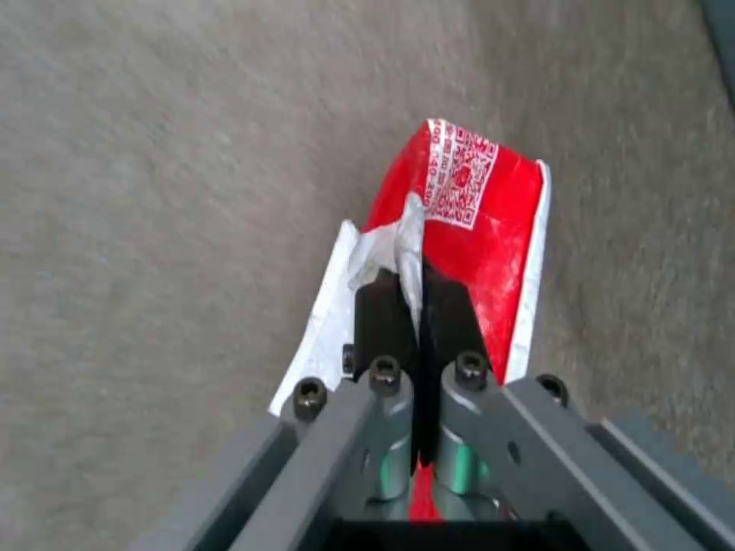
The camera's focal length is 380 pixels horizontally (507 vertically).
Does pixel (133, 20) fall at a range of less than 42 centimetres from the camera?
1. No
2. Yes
2

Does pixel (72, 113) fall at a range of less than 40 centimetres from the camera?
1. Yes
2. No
1

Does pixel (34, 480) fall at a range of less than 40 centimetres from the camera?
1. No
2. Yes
2

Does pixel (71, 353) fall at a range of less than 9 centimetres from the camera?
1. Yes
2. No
2

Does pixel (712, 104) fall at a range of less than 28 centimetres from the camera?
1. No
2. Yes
2

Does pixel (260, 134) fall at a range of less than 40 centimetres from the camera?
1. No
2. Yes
2

